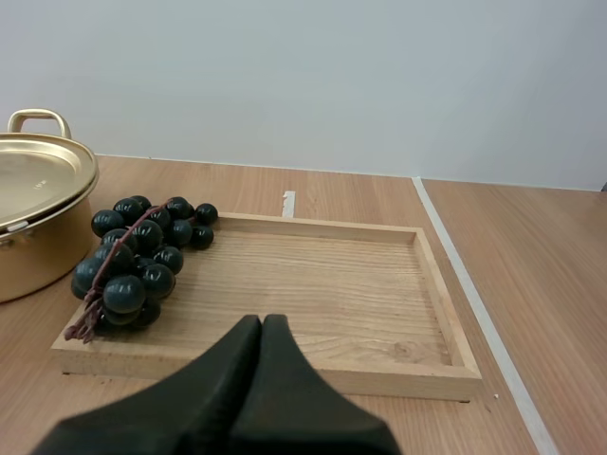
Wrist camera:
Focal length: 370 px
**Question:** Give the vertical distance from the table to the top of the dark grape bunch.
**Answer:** 7.9 centimetres.

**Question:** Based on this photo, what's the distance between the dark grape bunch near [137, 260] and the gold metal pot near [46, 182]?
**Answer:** 12.3 centimetres.

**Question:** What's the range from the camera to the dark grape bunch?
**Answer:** 22.6 centimetres.

